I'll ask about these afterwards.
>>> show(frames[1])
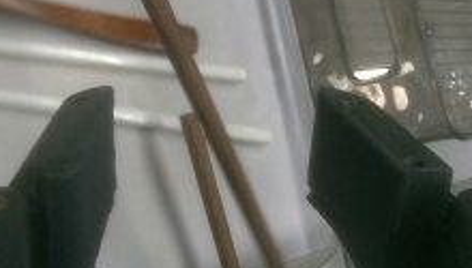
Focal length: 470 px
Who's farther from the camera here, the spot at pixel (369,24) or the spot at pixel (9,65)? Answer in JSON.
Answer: {"value": "spot at pixel (369,24)"}
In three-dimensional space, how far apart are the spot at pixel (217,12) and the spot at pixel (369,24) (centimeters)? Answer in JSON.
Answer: {"value_cm": 7.7}
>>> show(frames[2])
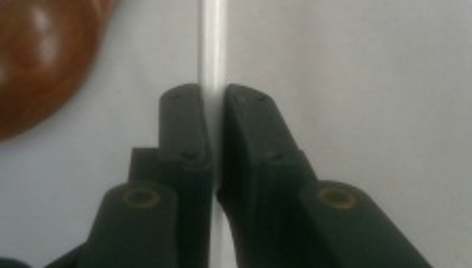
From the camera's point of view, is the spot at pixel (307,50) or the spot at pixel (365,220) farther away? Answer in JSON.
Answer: {"value": "spot at pixel (307,50)"}
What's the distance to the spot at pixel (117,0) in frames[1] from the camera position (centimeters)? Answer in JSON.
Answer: {"value_cm": 21.3}
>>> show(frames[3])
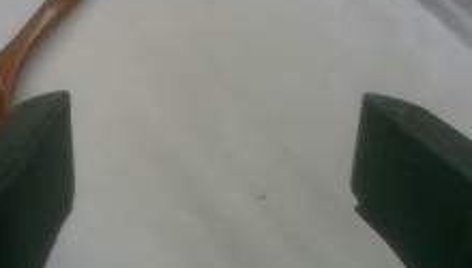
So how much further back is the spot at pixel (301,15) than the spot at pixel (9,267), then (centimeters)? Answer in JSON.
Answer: {"value_cm": 14.2}
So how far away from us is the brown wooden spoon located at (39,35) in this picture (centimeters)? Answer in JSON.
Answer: {"value_cm": 19.0}
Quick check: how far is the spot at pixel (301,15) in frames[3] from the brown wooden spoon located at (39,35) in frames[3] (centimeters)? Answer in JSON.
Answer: {"value_cm": 11.5}
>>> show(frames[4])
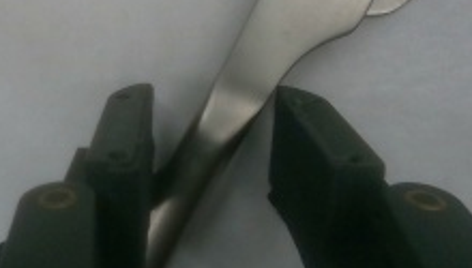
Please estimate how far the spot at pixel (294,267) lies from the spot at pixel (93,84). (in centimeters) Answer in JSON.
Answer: {"value_cm": 6.6}
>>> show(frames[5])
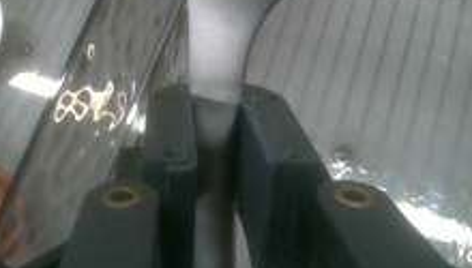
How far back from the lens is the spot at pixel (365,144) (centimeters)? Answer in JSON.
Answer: {"value_cm": 23.0}
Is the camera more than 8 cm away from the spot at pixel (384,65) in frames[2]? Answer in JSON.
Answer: {"value": true}
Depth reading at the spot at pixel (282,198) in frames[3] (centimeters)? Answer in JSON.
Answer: {"value_cm": 19.0}
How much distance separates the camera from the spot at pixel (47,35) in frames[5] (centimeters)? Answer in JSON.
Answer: {"value_cm": 25.4}
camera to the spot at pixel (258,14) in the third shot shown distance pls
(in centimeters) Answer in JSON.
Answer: {"value_cm": 20.7}
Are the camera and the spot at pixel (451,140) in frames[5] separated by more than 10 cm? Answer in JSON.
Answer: {"value": true}
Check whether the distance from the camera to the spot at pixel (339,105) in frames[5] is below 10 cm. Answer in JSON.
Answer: {"value": false}
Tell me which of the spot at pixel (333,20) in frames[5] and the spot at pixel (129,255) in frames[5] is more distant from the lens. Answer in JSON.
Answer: {"value": "spot at pixel (333,20) in frames[5]"}
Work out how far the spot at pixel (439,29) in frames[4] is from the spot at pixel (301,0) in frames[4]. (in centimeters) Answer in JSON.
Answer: {"value_cm": 3.4}
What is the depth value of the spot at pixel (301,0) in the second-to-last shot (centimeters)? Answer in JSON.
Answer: {"value_cm": 9.8}
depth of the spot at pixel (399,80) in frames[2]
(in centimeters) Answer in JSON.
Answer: {"value_cm": 17.0}
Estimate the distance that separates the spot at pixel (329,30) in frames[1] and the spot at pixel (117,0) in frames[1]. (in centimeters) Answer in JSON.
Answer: {"value_cm": 11.4}
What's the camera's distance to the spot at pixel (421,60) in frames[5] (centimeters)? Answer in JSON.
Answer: {"value_cm": 23.8}
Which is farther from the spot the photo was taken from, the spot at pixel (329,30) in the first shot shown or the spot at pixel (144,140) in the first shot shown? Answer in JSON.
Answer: {"value": "spot at pixel (329,30) in the first shot shown"}
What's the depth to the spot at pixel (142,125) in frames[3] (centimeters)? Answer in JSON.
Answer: {"value_cm": 19.1}
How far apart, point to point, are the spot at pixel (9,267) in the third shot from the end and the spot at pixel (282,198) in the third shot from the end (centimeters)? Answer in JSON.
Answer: {"value_cm": 13.3}
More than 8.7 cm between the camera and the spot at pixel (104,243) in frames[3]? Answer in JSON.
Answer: {"value": true}
